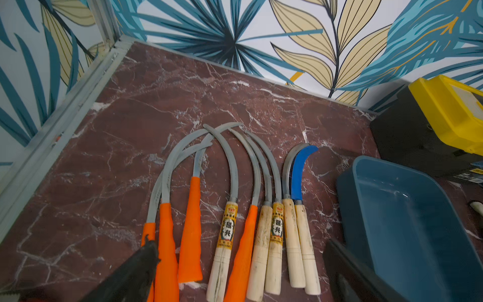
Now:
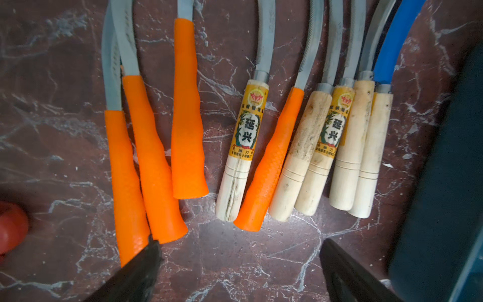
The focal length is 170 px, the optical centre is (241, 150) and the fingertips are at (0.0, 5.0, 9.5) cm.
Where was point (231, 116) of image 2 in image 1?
[217, 223]
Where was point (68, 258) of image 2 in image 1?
out of view
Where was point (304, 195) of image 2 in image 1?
[269, 276]
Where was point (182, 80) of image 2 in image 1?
[191, 204]
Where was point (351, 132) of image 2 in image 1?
[288, 228]
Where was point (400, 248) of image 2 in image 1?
out of view
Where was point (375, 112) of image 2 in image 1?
[298, 215]
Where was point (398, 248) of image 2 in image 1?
out of view
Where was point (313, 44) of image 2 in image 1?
[258, 183]
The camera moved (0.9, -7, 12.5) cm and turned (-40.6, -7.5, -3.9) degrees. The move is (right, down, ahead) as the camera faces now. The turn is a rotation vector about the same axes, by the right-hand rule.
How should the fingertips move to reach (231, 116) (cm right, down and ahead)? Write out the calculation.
Match in image 1: (217, 223)
Lens distortion: small, but non-square pixels can throw off triangulation
Depth ≈ 17.2 cm
Right of the camera = (x - centre x) * depth / focal length = (231 - 241) * 17.2 / 170 = -1.0 cm
Down from the camera = (y - centre y) * depth / focal length = (116 - 150) * 17.2 / 170 = -3.4 cm
Offset = (right, down, depth) - fingertips = (-1.0, -3.4, 17.2) - (0.0, 5.0, 9.5) = (-1.0, -8.4, 7.7) cm
Between the fingers? no
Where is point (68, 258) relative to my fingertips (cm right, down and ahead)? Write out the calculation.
Match in image 1: out of view, so can't triangulate
Depth ≈ 17.1 cm
Right of the camera ≈ -17.5 cm
Down from the camera ≈ 10.2 cm
Offset = (right, down, depth) - fingertips = (-17.5, 10.2, 17.1) - (0.0, 5.0, 9.5) = (-17.5, 5.2, 7.6) cm
Between the fingers? no
